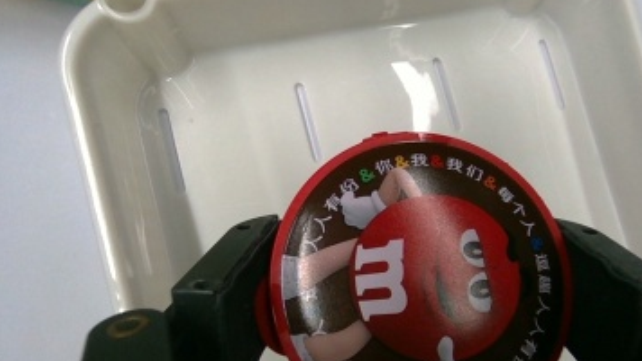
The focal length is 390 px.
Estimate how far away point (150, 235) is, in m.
0.143
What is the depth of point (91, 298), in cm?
14.8
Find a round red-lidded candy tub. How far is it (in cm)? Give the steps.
Pixel: (413, 277)
Edge pixels: (271, 279), (570, 279)
Apparent span = 570 - 271 = 299 px
True span ≈ 6.0 cm
Distance from the camera = focal length × true span / apparent span = 390 × 6.0 / 299 = 7.8 cm
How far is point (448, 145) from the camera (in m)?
0.080
